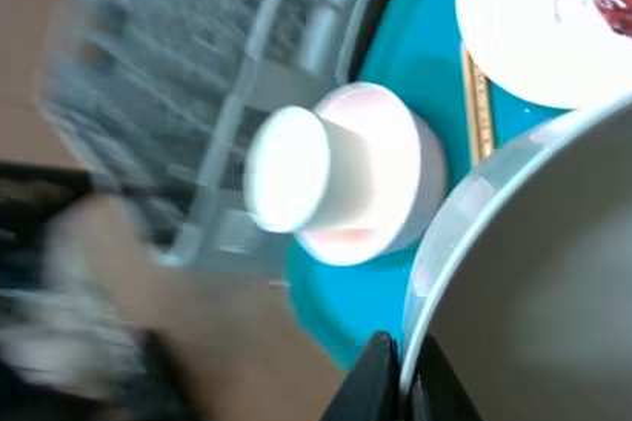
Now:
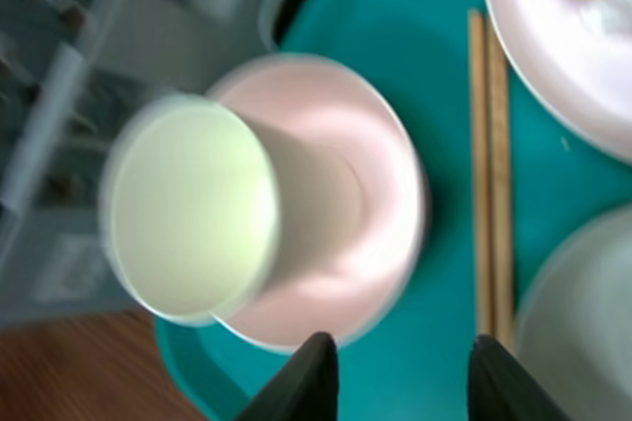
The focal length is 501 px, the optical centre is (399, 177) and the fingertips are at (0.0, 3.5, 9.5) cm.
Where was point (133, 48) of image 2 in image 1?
[265, 95]
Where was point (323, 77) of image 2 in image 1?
[365, 92]
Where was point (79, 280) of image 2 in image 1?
[238, 240]
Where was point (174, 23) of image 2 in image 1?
[287, 81]
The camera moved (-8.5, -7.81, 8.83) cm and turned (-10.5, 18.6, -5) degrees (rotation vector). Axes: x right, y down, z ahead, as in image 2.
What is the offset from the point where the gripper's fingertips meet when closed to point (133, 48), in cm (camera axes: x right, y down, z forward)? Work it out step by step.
Match in image 1: (265, 95)
Lens distortion: small
Without the rotation = (265, 95) rotated by (10.5, -18.6, 5) degrees = (66, -49)
Parallax in y = -49 − 48 = -97 px
Pixels from centre = -49 − 177 = -226 px
Depth = (focal length × move down − pixels from centre × move ahead) ÷ parallax = (501 × (-7.81) − (-226) × 8.83) ÷ (-97) = (-3912.81 − (-1995.58)) ÷ (-97) = -1917.23 ÷ (-97) = 19.8 cm
Right of the camera = (x − centre x) × depth ÷ focal length = (133 − 399) × 19.8 ÷ 501 = -10.5 cm
Down from the camera = (y − centre y) × depth ÷ focal length = (48 − 177) × 19.8 ÷ 501 = -5.1 cm
From the fingertips = (right, down, depth) − fingertips = (-10.5, -5.1, 19.8) − (0.0, 3.5, 9.5) = (-10.5, -8.6, 10.3) cm
Between the fingers? no
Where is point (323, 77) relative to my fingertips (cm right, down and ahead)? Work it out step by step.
Match in image 1: (365, 92)
Lens distortion: small
Without the rotation = (365, 92) rotated by (10.5, -18.6, 5) degrees = (198, -29)
Parallax in x = 198 − 323 = -125 px
Pixels from centre = 198 − 399 = -201 px
Depth = (focal length × move right − pixels from centre × move ahead) ÷ parallax = (501 × (-8.5) − (-201) × 8.83) ÷ (-125) = (-4258.5 − (-1774.83)) ÷ (-125) = -2483.67 ÷ (-125) = 19.9 cm
Right of the camera = (x − centre x) × depth ÷ focal length = (323 − 399) × 19.9 ÷ 501 = -3.0 cm
Down from the camera = (y − centre y) × depth ÷ focal length = (77 − 177) × 19.9 ÷ 501 = -4.0 cm
From the fingertips = (right, down, depth) − fingertips = (-3.0, -4.0, 19.9) − (0.0, 3.5, 9.5) = (-3.0, -7.5, 10.4) cm
Between the fingers? no
